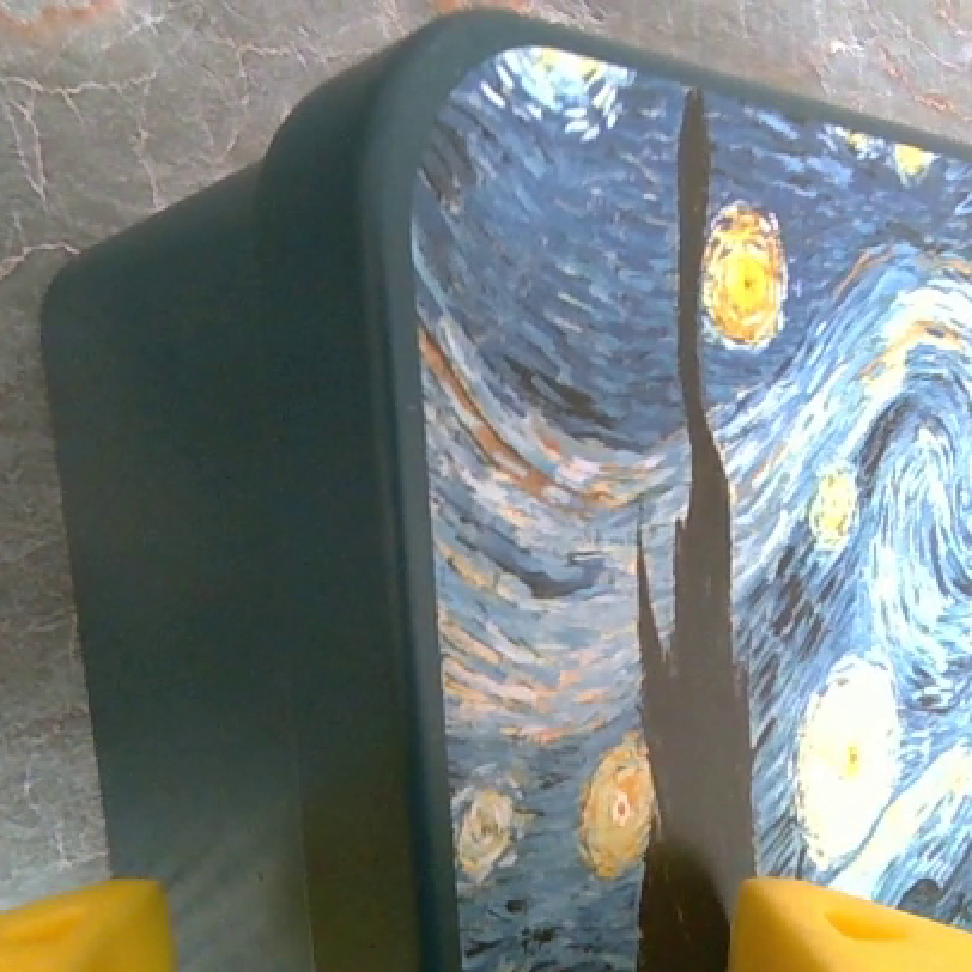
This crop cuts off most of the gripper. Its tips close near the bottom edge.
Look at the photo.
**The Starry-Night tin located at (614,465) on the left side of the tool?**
Nope

